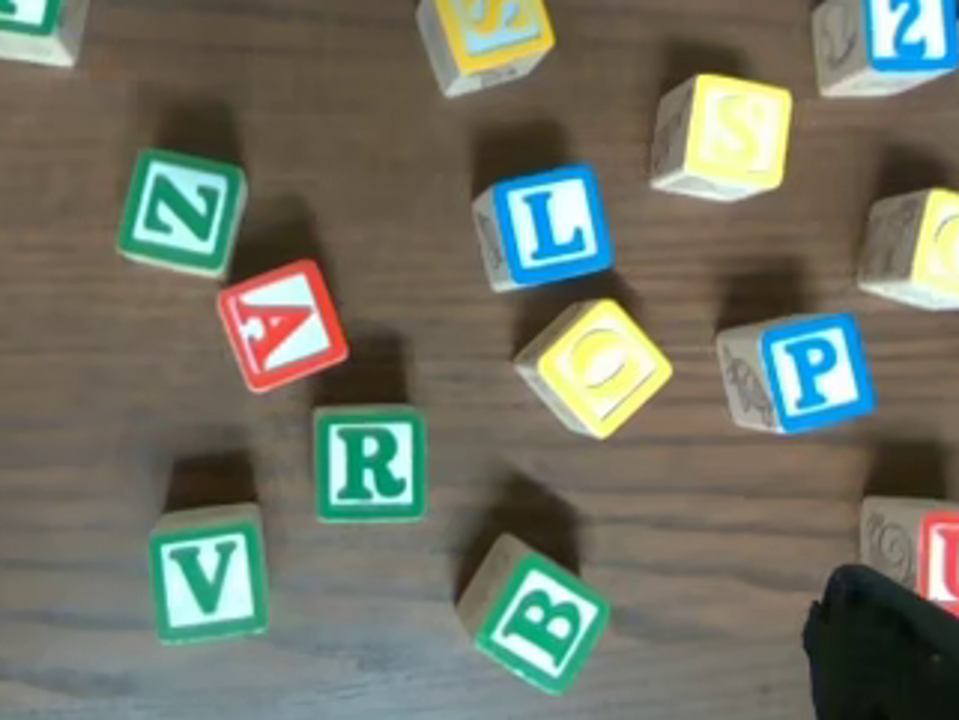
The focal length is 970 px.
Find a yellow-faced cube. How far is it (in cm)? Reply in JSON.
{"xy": [593, 365], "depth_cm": 27.6}
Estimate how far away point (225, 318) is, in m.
0.267
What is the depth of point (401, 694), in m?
0.294
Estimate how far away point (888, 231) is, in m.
0.303
